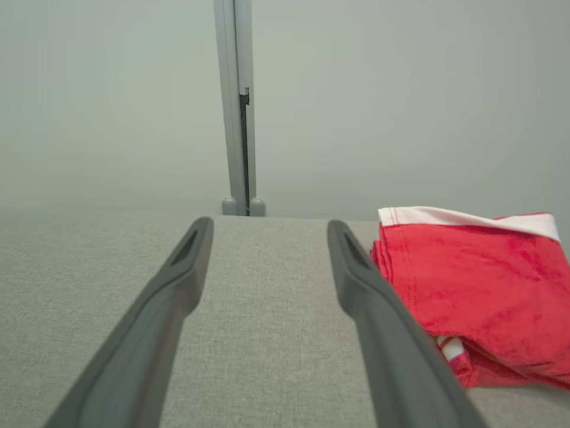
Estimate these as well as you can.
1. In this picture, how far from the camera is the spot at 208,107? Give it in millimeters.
The depth is 614 millimeters.
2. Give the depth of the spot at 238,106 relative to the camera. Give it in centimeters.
About 62.0 centimeters.
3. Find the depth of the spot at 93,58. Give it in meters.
Looks like 0.577 meters.
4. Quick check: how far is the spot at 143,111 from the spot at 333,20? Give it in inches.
Straight line: 17.1 inches.
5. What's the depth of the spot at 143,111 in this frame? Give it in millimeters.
Its depth is about 626 millimeters.
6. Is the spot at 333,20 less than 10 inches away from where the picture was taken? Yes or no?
no
